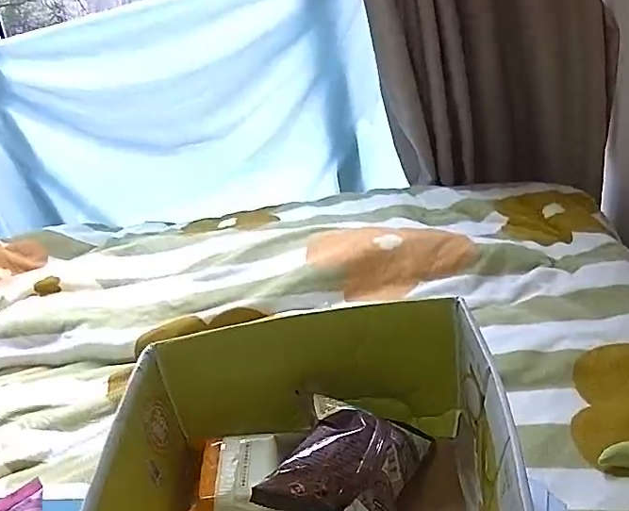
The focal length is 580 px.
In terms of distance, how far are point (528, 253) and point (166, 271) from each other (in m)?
0.706

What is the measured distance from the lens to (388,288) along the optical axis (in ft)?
3.262

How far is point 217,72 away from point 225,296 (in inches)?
28.17

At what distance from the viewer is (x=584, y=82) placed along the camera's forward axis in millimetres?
1247

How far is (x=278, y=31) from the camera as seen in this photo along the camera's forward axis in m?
1.421

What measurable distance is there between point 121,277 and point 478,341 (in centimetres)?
96.4

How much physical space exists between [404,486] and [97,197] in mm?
1440

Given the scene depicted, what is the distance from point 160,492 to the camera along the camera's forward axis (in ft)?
1.294

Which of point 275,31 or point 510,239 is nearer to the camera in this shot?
point 510,239

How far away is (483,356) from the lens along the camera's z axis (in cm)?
36.3

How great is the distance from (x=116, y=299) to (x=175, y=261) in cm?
15.2

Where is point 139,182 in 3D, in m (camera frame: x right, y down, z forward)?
(-0.490, -0.225, 1.601)

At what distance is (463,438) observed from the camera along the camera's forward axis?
42.6cm

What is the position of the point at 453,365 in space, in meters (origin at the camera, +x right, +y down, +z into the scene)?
(0.109, 0.084, 0.441)

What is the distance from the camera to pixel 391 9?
1188 millimetres

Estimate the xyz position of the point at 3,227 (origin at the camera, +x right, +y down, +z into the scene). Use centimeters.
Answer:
(-97.7, -14.2, 166.8)

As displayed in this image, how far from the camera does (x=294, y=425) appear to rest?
460 mm

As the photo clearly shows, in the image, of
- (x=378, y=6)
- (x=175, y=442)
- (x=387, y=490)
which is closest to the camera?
(x=387, y=490)

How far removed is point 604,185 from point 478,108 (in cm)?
39.0

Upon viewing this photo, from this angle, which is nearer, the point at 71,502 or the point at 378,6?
the point at 71,502

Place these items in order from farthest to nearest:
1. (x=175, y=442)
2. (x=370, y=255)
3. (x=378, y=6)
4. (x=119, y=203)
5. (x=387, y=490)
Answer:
(x=119, y=203) > (x=378, y=6) > (x=370, y=255) > (x=175, y=442) > (x=387, y=490)

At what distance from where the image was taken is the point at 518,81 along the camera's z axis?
1.323m
